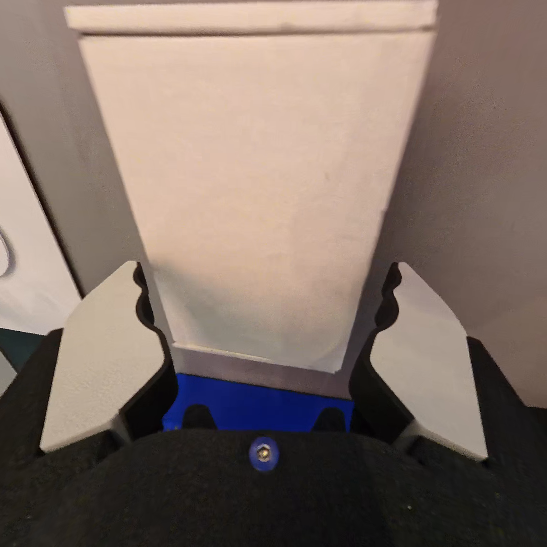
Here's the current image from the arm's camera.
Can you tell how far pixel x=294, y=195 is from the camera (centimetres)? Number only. 9.8
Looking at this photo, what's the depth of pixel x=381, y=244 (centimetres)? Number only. 16.6
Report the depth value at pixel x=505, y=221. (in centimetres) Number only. 15.0
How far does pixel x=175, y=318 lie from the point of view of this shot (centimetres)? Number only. 14.8
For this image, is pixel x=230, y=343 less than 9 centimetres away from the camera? Nope.
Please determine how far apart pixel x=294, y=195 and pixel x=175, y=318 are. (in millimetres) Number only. 98
